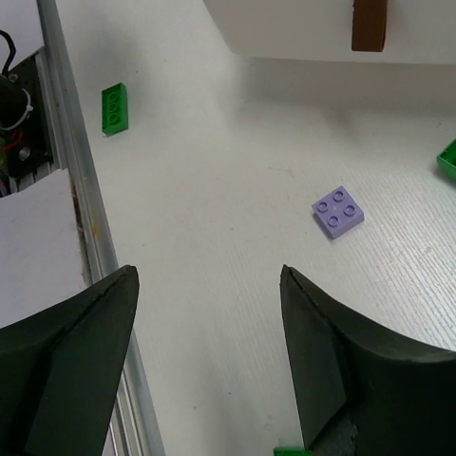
1. Which way, right or left, should you tell someone standing in front of the camera and facing it to turn so the small green lego located at <115, 119> is straight ahead?
Right
2. If a robot mixed up left and right and fetched what it thought was the left one of the purple lego located at <336, 209> and the small green lego located at <115, 119> in this image, which would it bring, the small green lego located at <115, 119> or the purple lego located at <336, 209>?
The purple lego
